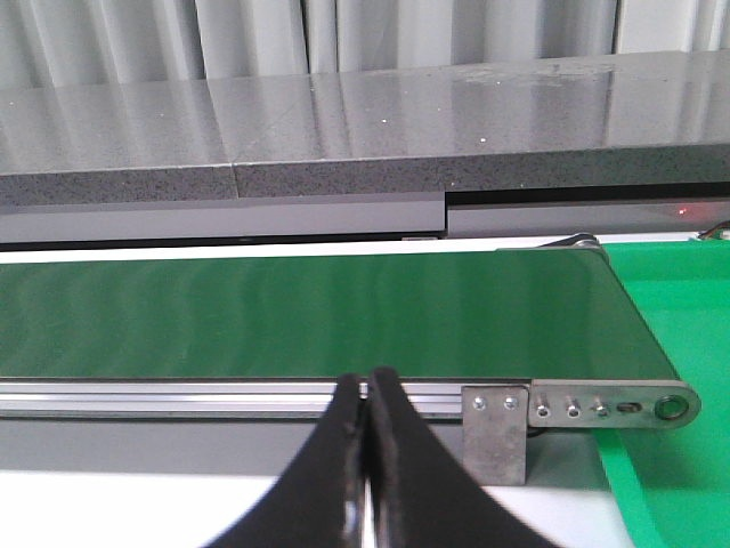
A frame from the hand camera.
- Work out how far left or right the green conveyor belt @ <670, 474> is from the claw. Tell me briefly.
- Approximately 16.6 cm to the right.
- by how far is the green conveyor belt @ <670, 474> above or below the gripper axis in the wrist cam image
Tell me briefly.
- 14.9 cm down in the wrist view.
- Along the direction of approach, how far does the green conveyor belt @ <670, 474> lie ahead of the tips? Tell me briefly.
- Something like 15.5 cm.
